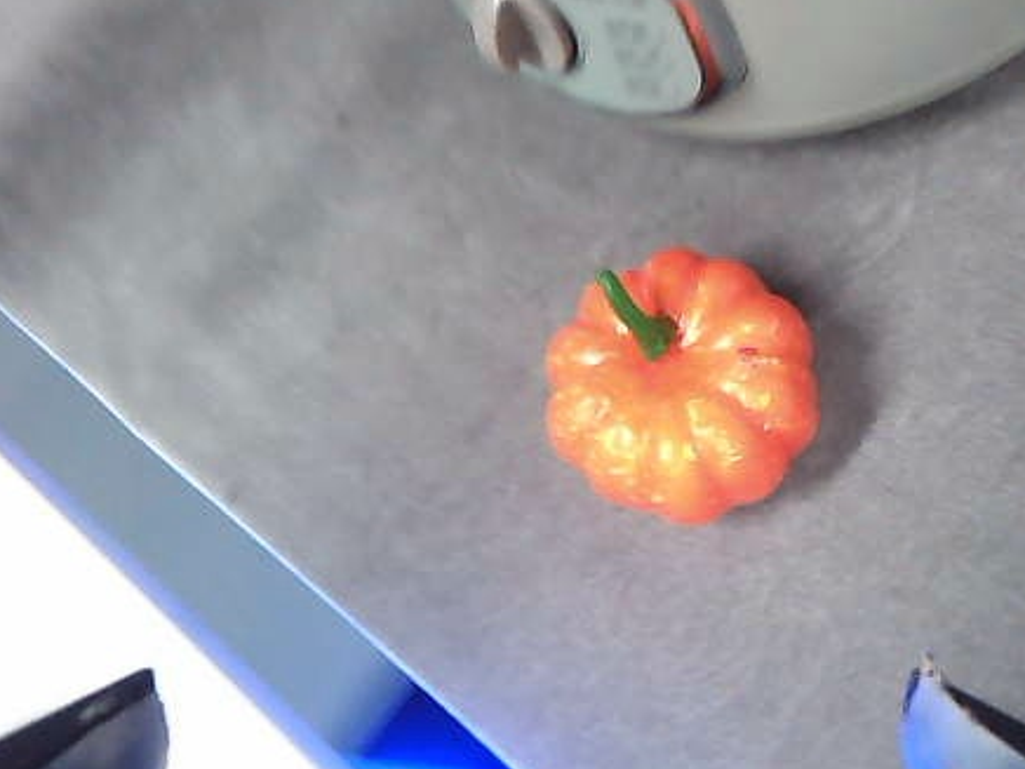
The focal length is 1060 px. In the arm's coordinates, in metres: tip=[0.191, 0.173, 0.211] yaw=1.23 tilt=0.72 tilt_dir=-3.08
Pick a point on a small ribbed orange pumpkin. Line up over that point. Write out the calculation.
Small ribbed orange pumpkin: pixel (680, 384)
Going straight down, the gripper lands at: (747, 762)
Offset right in the image ≈ -0.008 m
Offset up in the image ≈ 0.103 m
Image right, in the arm's axes = (cos(yaw), sin(yaw)) = (cos(1.23), sin(1.23)) = (0.334, 0.942)
Image up, in the arm's axes = (-sin(yaw), cos(yaw)) = (-0.942, 0.334)
Move = offset right × image right + offset up × image up = -0.008 × (0.334, 0.942) + 0.103 × (-0.942, 0.334) = (-0.100, 0.027) m
Goal = tip + move = (0.191, 0.173) + (-0.100, 0.027) = (0.091, 0.200) m
Length of the move = √((-0.100)² + 0.027²) = 0.104 m
Lined up before moving (within 0.02 m)? 0.104 ≥ 0.02, so no
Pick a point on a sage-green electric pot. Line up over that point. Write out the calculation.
Sage-green electric pot: pixel (875, 15)
Going straight down, the gripper lands at: (747, 762)
Offset right in the image ≈ 0.051 m
Offset up in the image ≈ 0.185 m
Image right, in the arm's axes = (cos(yaw), sin(yaw)) = (cos(1.23), sin(1.23)) = (0.334, 0.942)
Image up, in the arm's axes = (-sin(yaw), cos(yaw)) = (-0.942, 0.334)
Move = offset right × image right + offset up × image up = 0.051 × (0.334, 0.942) + 0.185 × (-0.942, 0.334) = (-0.157, 0.110) m
Goal = tip + move = (0.191, 0.173) + (-0.157, 0.110) = (0.034, 0.283) m
Length of the move = √((-0.157)² + 0.110²) = 0.192 m
Lined up before moving (within 0.02 m)? 0.192 ≥ 0.02, so no
